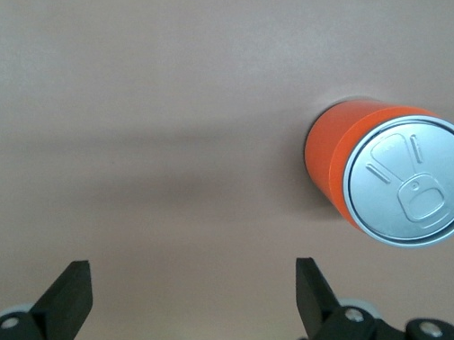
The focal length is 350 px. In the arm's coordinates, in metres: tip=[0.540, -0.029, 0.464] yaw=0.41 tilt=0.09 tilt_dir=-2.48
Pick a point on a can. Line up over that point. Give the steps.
Can: at (399, 171)
Going straight down, the gripper lands at: (231, 134)
Gap right in the image ≈ 0.210 m
Gap up in the image ≈ -0.018 m
Image right, in the arm's axes = (cos(yaw), sin(yaw)) = (cos(0.41), sin(0.41)) = (0.917, 0.399)
Image up, in the arm's axes = (-sin(yaw), cos(yaw)) = (-0.399, 0.917)
Move = gap right × image right + gap up × image up = 0.210 × (0.917, 0.399) + (-0.018) × (-0.399, 0.917) = (0.200, 0.067) m
Goal = tip + move = (0.540, -0.029) + (0.200, 0.067) = (0.740, 0.038) m
Length of the move = √(0.200² + 0.067²) = 0.211 m
Lined up before the move (within 0.02 m)? 0.211 ≥ 0.02, so no
